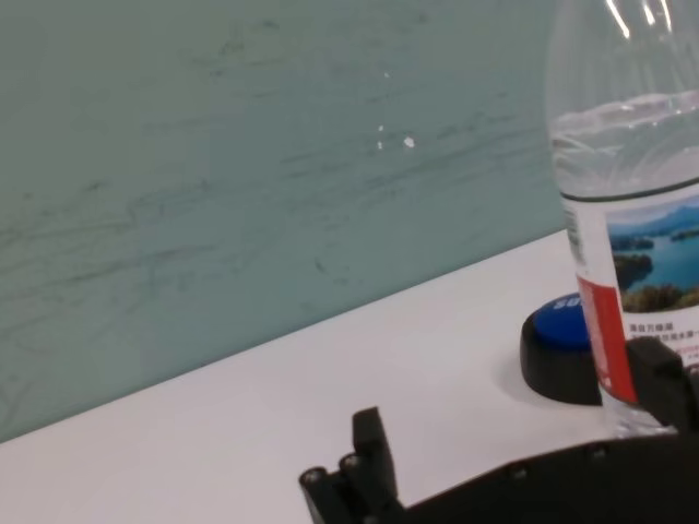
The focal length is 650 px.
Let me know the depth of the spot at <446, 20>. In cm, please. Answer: It's roughly 54.5 centimeters from the lens.
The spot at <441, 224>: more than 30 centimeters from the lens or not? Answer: yep
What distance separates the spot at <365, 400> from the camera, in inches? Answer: The camera is 16.2 inches from the spot at <365, 400>.
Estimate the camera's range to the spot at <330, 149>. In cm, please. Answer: Its depth is about 53.7 centimeters.
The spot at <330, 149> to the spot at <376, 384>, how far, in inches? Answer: Approximately 8.2 inches.
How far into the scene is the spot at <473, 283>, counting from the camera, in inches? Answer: Estimated at 21.8 inches.
